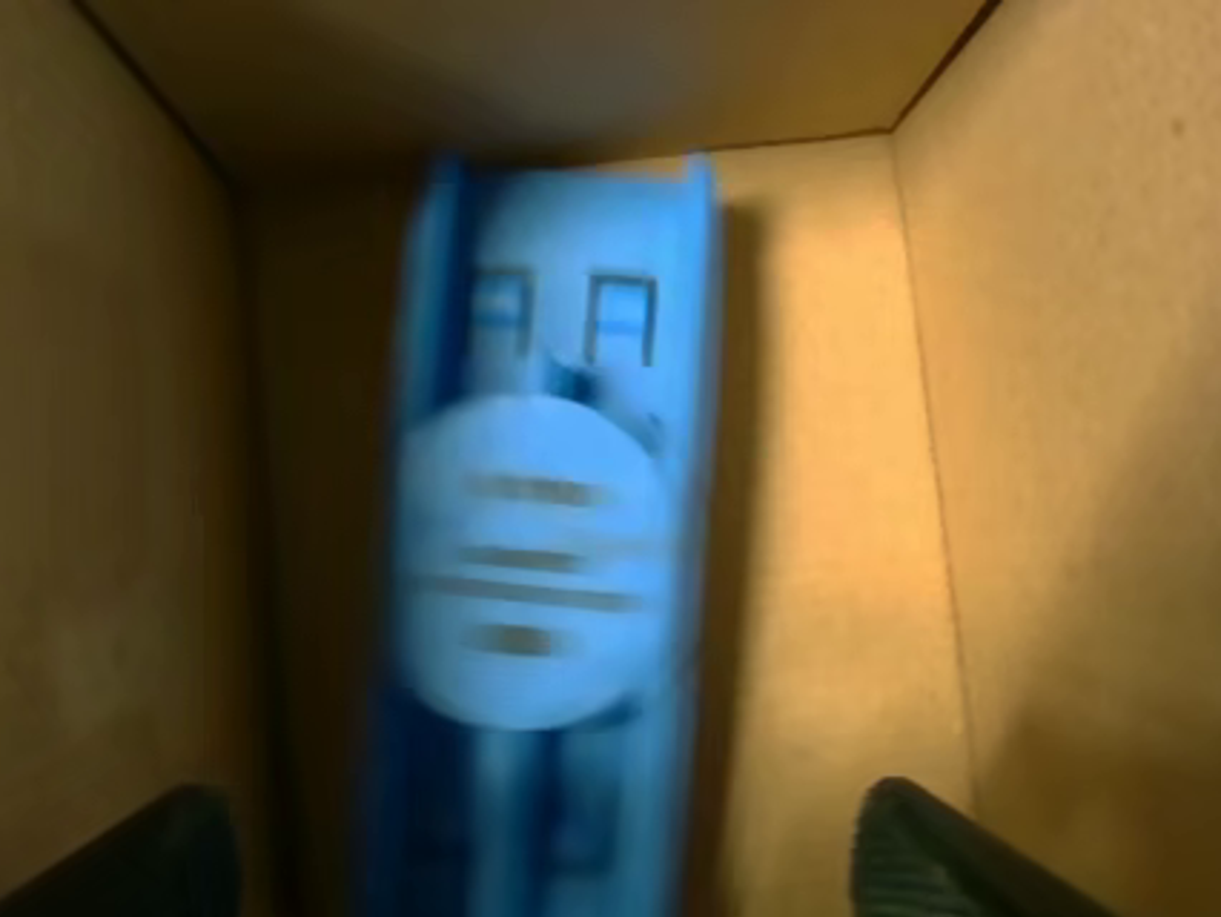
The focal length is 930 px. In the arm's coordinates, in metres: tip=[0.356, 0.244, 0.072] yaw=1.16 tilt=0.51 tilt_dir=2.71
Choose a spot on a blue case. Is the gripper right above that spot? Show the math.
Blue case: pixel (528, 769)
Where the gripper would land: (538, 753)
Gap right in the image ~ -0.001 m
Gap up in the image ~ -0.003 m
Image right, in the arm's axes = (cos(yaw), sin(yaw)) = (cos(1.16), sin(1.16)) = (0.399, 0.917)
Image up, in the arm's axes = (-sin(yaw), cos(yaw)) = (-0.917, 0.399)
Move = gap right * image right + gap up * image up = -0.001 * (0.399, 0.917) + (-0.003) * (-0.917, 0.399) = (0.002, -0.002) m
Target = tip + move = (0.356, 0.244) + (0.002, -0.002) = (0.358, 0.242) m
Distance to move = sqrt(0.002**2 + (-0.002)**2) = 0.003 m
Lined up (within 0.02 m)? 0.003 < 0.02, so yes
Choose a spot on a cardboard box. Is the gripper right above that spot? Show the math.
Cardboard box: pixel (1087, 531)
Where the gripper would land: (538, 753)
Gap right in the image ~ 0.080 m
Gap up in the image ~ 0.036 m
Image right, in the arm's axes = (cos(yaw), sin(yaw)) = (cos(1.16), sin(1.16)) = (0.399, 0.917)
Image up, in the arm's axes = (-sin(yaw), cos(yaw)) = (-0.917, 0.399)
Move = gap right * image right + gap up * image up = 0.080 * (0.399, 0.917) + 0.036 * (-0.917, 0.399) = (-0.001, 0.088) m
Target = tip + move = (0.356, 0.244) + (-0.001, 0.088) = (0.355, 0.332) m
Distance to move = sqrt((-0.001)**2 + 0.088**2) = 0.088 m
Lined up (within 0.02 m)? 0.088 >= 0.02, so no
